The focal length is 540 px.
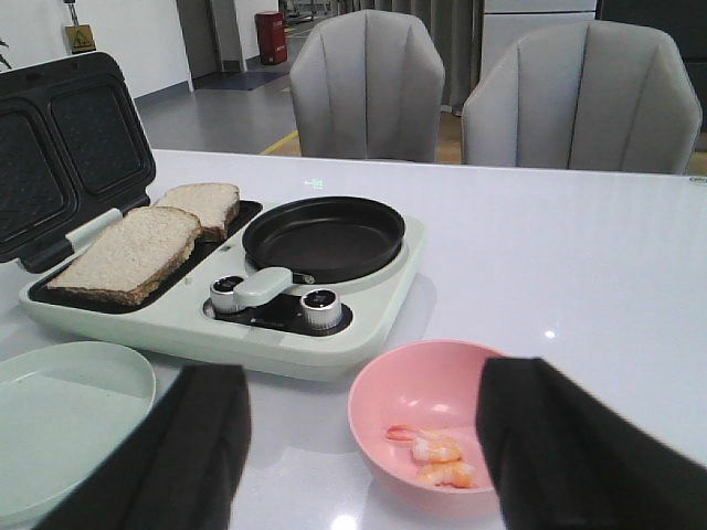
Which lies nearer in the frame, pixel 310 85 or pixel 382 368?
pixel 382 368

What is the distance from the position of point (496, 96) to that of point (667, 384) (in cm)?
92.7

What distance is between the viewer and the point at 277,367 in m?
0.431

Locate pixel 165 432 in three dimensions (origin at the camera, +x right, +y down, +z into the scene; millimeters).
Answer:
(-29, 28, 86)

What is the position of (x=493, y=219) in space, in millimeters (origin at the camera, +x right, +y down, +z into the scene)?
(190, -44, 727)

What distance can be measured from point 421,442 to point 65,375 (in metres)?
0.322

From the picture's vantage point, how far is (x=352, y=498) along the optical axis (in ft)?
1.198

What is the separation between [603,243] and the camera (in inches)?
25.59

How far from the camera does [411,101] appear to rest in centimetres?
171.5

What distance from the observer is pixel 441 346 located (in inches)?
15.97

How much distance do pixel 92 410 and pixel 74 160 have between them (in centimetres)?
28.9

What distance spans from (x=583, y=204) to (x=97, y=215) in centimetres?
61.9

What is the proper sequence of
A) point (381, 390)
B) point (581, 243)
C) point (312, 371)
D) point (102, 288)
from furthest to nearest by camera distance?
point (581, 243), point (102, 288), point (312, 371), point (381, 390)

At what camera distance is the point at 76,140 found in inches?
23.63

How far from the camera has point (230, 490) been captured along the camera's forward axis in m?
0.094

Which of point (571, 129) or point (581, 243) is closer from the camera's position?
point (581, 243)

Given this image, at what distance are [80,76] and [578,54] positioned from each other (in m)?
1.052

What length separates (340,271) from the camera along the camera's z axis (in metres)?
0.483

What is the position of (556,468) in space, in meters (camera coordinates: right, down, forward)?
(0.028, 0.030, 0.075)

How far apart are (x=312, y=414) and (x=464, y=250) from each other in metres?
0.308

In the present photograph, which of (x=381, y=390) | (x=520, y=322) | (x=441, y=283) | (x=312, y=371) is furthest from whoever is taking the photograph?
(x=441, y=283)

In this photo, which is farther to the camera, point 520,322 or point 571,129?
point 571,129

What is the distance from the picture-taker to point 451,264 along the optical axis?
62.8 centimetres
